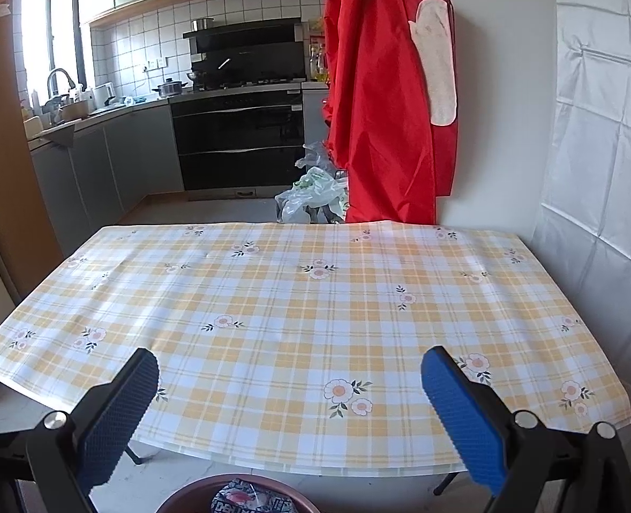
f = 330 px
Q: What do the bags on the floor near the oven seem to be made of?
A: They seem to be made of thin plastic.
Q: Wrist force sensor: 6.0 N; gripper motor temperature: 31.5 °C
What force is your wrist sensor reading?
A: My wrist force sensor is reading 6.0 N.
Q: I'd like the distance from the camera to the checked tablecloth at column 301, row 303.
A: Roughly 565 mm.
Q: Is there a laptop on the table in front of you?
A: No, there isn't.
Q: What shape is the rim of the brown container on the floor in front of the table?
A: Round
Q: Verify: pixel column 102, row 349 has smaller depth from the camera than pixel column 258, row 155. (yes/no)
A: Yes.
